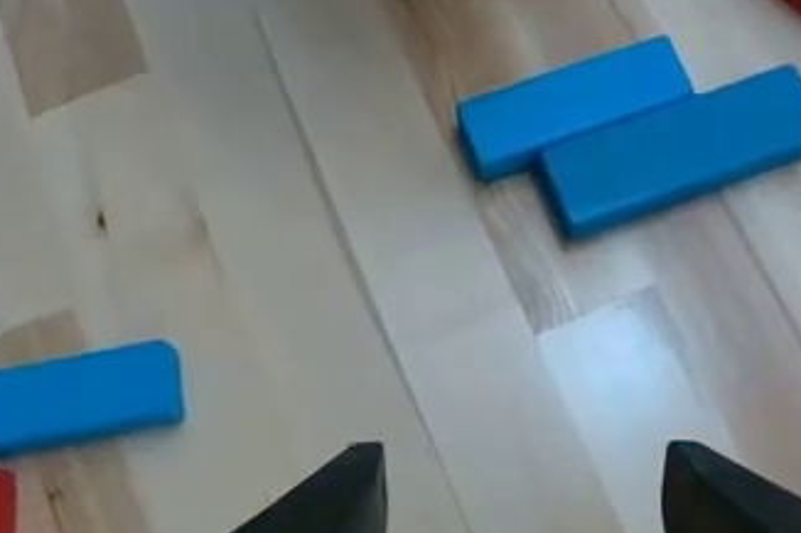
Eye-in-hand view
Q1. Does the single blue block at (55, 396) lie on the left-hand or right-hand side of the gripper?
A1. Left

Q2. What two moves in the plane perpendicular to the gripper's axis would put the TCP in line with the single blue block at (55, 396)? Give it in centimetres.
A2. Left 13 centimetres, down 5 centimetres

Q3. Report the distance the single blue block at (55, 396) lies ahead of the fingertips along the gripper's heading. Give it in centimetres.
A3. 13 centimetres

